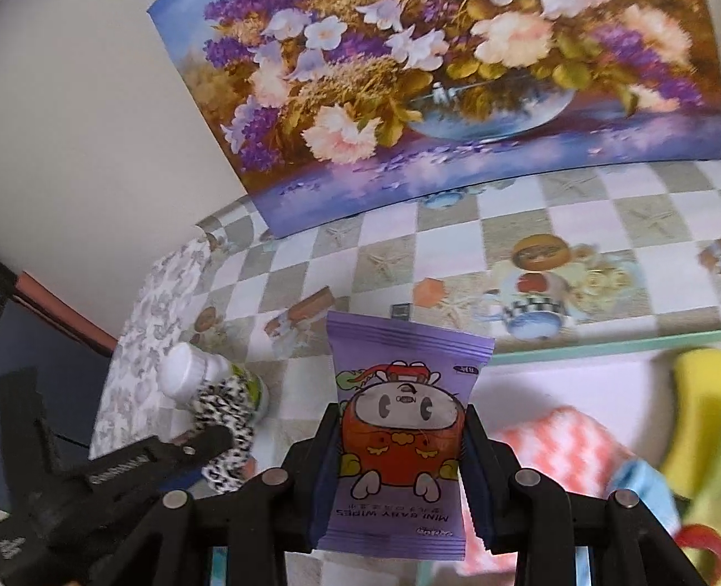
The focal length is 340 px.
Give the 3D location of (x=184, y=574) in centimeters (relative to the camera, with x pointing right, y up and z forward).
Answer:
(-3.7, -5.3, 4.3)

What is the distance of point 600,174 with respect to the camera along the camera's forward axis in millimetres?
266

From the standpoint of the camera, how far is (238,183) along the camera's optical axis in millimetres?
527

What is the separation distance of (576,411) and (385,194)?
0.302 metres

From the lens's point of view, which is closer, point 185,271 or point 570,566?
point 570,566

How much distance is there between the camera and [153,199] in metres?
0.580

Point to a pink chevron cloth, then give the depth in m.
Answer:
[552,442], 0.131 m

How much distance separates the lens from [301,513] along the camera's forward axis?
65mm

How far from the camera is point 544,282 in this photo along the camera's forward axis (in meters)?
0.244

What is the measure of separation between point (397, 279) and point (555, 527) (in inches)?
10.94

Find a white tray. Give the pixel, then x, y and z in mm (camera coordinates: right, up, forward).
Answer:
(557, 370), at (135, -52, 201)

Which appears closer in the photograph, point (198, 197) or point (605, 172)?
point (605, 172)

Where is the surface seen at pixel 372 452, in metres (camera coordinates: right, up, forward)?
(0.003, -0.049, 0.097)

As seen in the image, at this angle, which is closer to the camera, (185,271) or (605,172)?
(605,172)

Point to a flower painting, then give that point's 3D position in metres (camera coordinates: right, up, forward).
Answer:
(446,65), at (0.073, 0.216, 0.261)

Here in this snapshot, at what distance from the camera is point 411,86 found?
11.25 inches

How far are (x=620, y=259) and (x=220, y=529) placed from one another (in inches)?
11.84

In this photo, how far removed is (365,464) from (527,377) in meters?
0.162

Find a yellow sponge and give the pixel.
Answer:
(719, 404)

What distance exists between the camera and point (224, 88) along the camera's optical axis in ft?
1.064

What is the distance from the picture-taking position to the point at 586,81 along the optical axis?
0.223m
